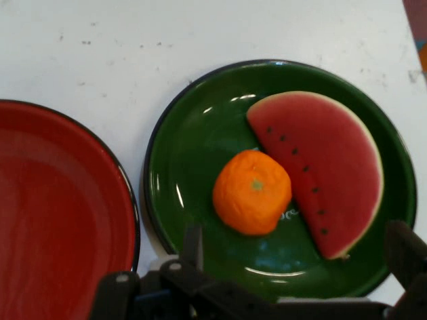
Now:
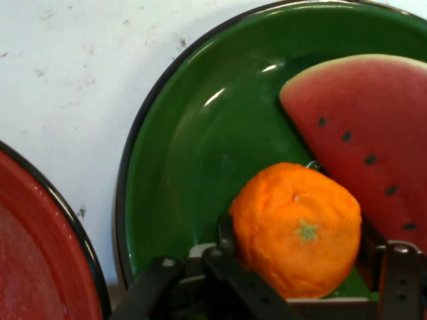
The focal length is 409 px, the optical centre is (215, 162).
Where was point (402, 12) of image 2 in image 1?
[321, 70]
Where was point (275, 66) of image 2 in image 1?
[245, 98]
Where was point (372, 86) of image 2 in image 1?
[296, 109]
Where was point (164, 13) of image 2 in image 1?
[180, 65]
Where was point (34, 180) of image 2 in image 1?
[102, 148]
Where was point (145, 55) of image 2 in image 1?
[167, 89]
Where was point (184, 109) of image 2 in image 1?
[188, 118]
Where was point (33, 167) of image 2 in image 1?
[101, 142]
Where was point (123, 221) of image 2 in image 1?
[149, 173]
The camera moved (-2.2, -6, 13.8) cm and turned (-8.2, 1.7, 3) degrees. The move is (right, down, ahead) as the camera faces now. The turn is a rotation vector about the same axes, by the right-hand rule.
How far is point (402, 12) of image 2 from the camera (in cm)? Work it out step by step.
Match in image 1: (321, 70)
Lens distortion: small
Without the rotation = (321, 70) rotated by (8.2, -1.7, -3) degrees = (306, 2)
Shift in x = 306 - 402 = -96 px
Pixels from centre = 306 - 215 = 91 px
Depth = (focal length * move right - pixels from centre * move ahead) / shift = (409 * (-2.2) - 91 * 13.8) / (-96) = (-899.8 - 1255.8) / (-96) = -2155.6 / (-96) = 22.5 cm
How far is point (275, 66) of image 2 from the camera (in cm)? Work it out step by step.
Match in image 1: (245, 98)
Lens distortion: small
Without the rotation = (245, 98) rotated by (8.2, -1.7, -3) degrees = (229, 35)
Shift in x = 229 - 275 = -46 px
Pixels from centre = 229 - 215 = 14 px
Depth = (focal length * move right - pixels from centre * move ahead) / shift = (409 * (-2.2) - 14 * 13.8) / (-46) = (-899.8 - 193.2) / (-46) = -1093 / (-46) = 23.8 cm
